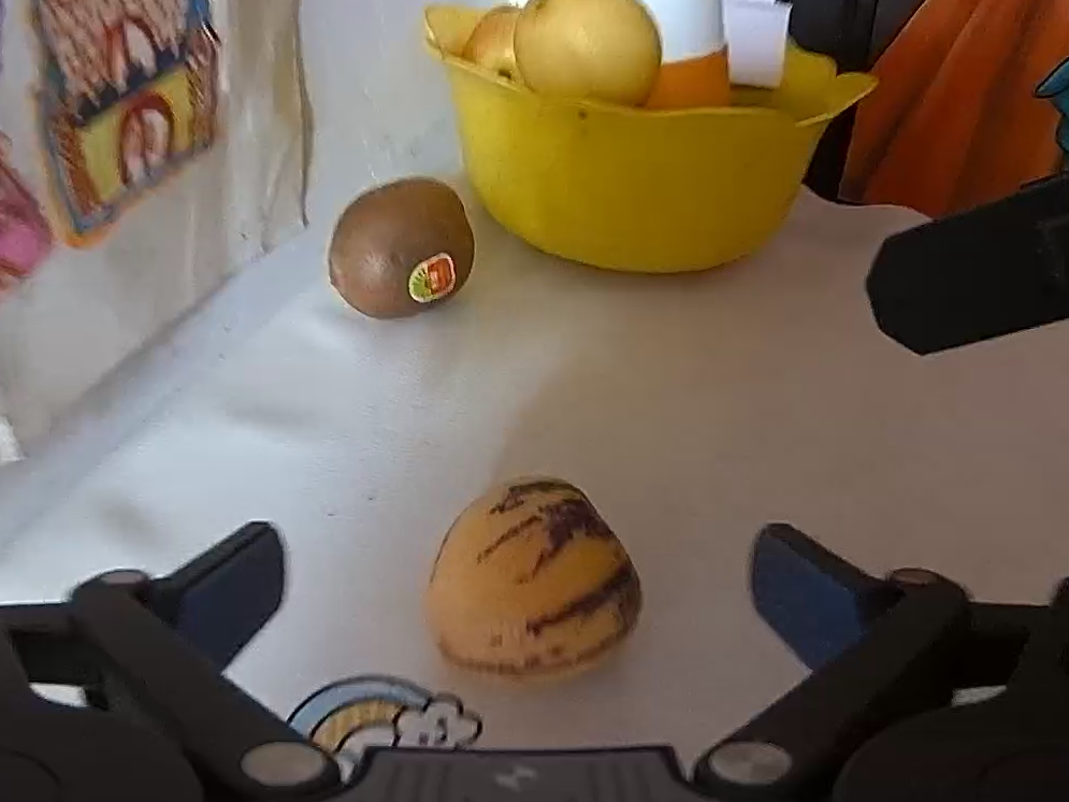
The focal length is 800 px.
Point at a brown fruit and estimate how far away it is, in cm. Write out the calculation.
Location: (404, 241)
Edges: (329, 275), (470, 224)
Size in pixels = sqrt((470 - 329)^2 + (275 - 224)^2) = 150 px
Physical size: about 6.2 cm
Depth = focal length * physical size / size in pixels = 800 * 6.2 / 150 = 33.1 cm
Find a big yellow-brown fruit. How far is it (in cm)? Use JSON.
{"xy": [536, 590], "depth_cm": 17.6}
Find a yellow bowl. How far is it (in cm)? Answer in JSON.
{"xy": [595, 183], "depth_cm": 32.3}
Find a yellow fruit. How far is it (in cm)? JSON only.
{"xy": [583, 38], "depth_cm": 27.7}
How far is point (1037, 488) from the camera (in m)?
0.26
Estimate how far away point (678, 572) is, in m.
0.23
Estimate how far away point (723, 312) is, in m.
0.35
